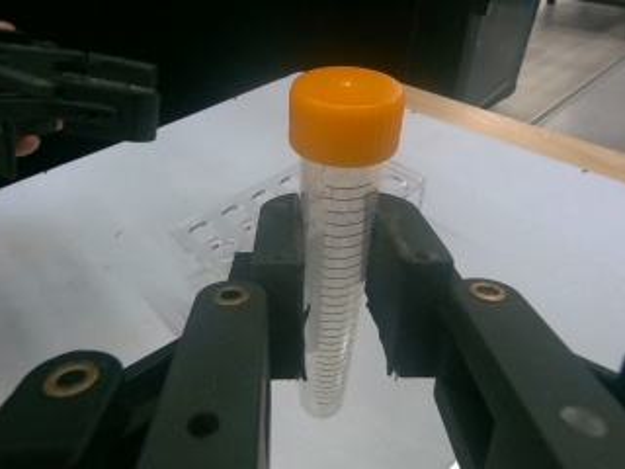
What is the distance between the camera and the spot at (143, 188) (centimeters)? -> The depth is 41.1 centimeters.
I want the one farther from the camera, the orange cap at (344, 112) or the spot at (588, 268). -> The spot at (588, 268) is further.
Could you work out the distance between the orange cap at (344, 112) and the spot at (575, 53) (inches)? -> roughly 127.3 inches
